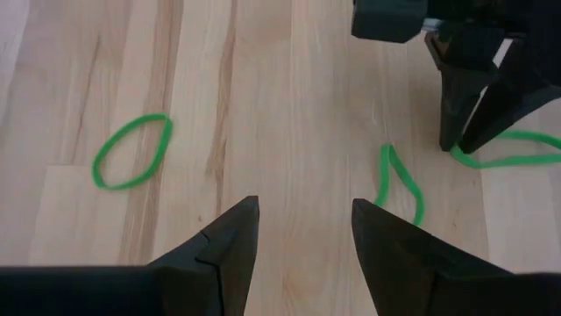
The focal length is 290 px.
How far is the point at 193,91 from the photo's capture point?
22.6 cm

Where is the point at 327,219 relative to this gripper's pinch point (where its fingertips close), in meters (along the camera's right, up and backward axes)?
(0.022, -0.025, -0.092)

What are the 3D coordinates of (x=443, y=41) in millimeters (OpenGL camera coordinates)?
(92, 67, -159)

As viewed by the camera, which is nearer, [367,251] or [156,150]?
[367,251]

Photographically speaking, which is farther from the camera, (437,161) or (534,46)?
(437,161)

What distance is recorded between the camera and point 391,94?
21.8cm

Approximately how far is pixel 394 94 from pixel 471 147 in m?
0.066

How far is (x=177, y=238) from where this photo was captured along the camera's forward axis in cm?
20.3

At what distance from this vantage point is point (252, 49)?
23.1 cm

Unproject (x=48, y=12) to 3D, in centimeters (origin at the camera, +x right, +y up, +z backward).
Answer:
(-20.6, 12.9, -24.7)

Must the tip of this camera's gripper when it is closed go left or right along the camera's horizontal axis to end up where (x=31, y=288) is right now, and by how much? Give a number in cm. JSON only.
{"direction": "left", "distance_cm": 4.1}

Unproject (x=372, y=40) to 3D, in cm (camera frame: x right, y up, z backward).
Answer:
(7.4, 9.6, -22.8)

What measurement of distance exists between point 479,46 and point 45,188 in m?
0.308

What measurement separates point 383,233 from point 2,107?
0.306 m

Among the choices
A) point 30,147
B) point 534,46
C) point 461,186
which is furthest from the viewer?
point 30,147

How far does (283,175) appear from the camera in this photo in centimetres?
20.9

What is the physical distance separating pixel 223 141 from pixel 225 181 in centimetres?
3.0

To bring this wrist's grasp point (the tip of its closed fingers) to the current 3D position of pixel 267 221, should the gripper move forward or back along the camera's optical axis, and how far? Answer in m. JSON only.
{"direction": "forward", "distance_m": 0.094}

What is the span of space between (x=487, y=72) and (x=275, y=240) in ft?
0.544

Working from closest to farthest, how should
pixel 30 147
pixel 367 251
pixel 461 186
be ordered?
1. pixel 367 251
2. pixel 461 186
3. pixel 30 147

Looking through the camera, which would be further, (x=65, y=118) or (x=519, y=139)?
(x=65, y=118)

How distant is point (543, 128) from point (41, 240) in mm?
381

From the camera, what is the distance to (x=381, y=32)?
0.148m

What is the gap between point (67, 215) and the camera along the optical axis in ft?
0.689

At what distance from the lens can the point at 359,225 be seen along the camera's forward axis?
9.7 centimetres

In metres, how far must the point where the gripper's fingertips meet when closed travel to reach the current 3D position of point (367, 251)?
0.028

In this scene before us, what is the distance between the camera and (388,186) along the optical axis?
0.204 m
